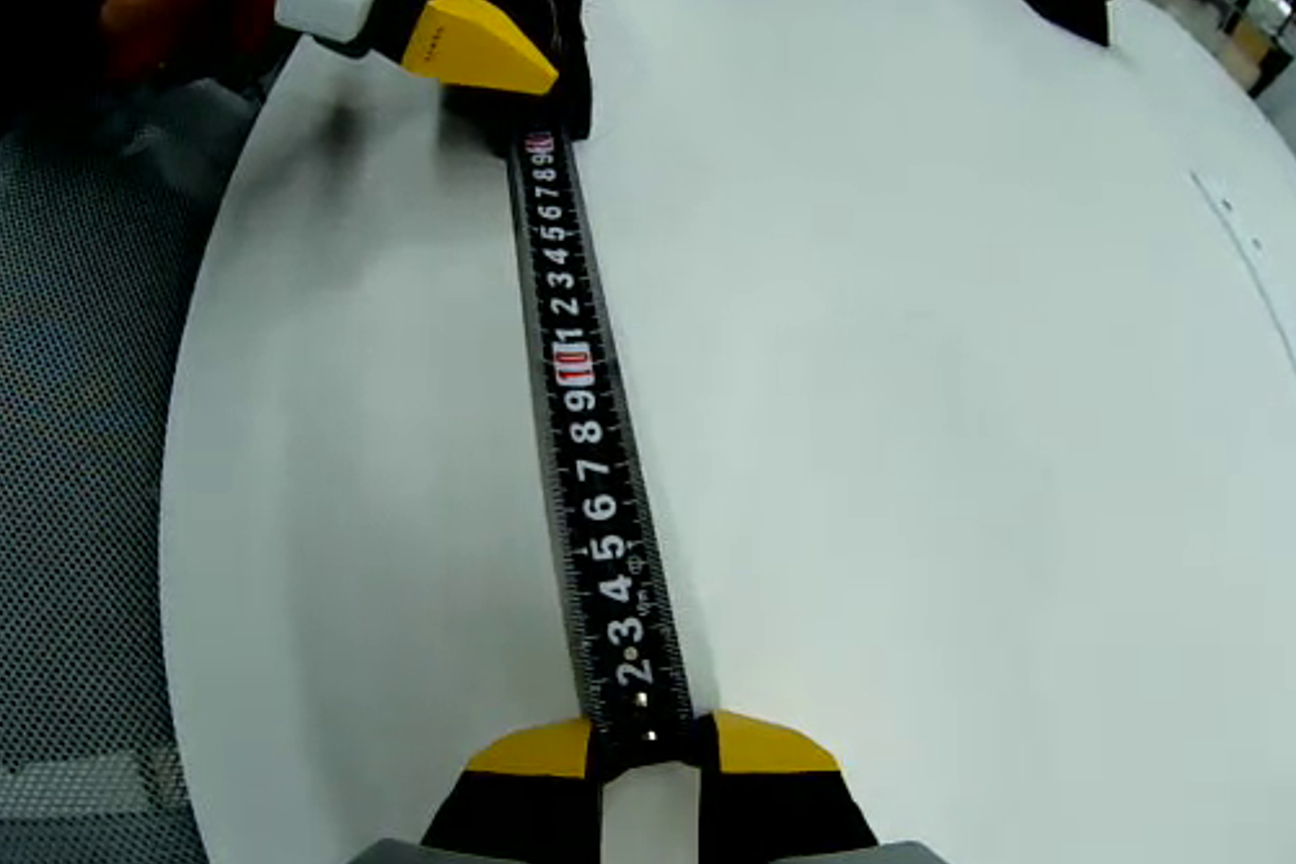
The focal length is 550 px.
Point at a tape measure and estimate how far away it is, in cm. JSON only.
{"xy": [622, 622], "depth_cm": 11.3}
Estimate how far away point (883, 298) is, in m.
0.161
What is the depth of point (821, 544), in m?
0.139
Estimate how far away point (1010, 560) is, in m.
0.134
